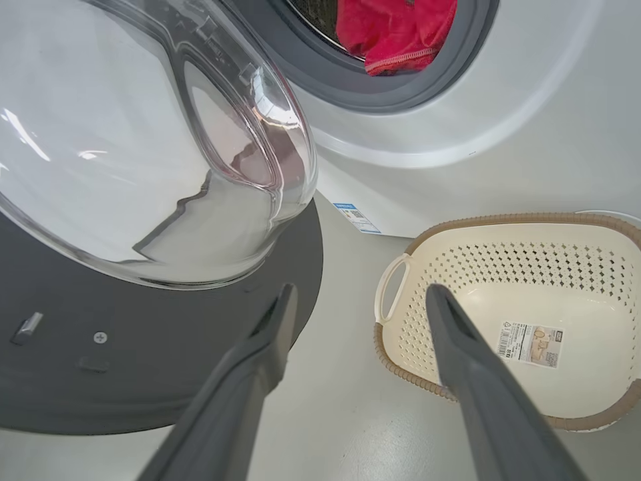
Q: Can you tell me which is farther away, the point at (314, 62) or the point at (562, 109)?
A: point at (314, 62)
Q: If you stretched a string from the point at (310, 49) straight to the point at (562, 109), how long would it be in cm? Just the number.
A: 34.2
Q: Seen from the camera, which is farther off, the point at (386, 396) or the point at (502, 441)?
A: point at (386, 396)
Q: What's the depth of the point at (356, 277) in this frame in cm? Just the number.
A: 77.4
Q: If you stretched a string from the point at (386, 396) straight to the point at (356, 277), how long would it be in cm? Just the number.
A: 29.6
